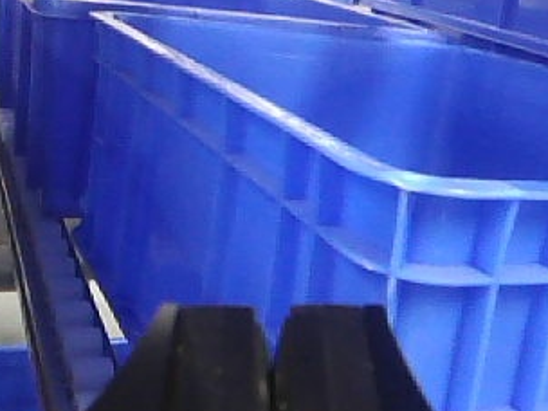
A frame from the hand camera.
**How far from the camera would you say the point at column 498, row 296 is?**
Approximately 11.1 in.

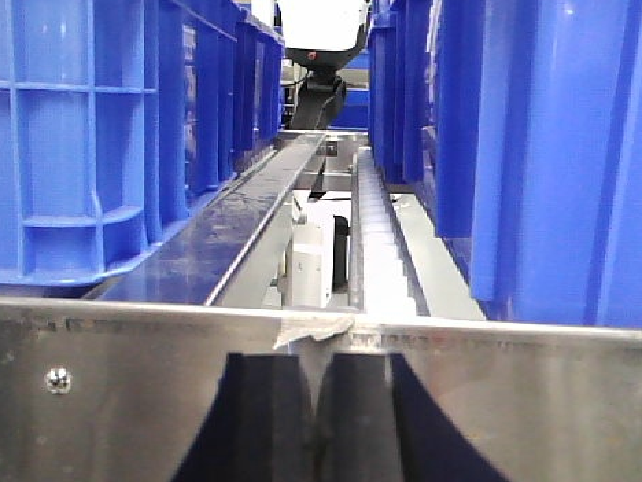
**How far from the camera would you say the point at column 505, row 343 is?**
Approximately 8.7 in.

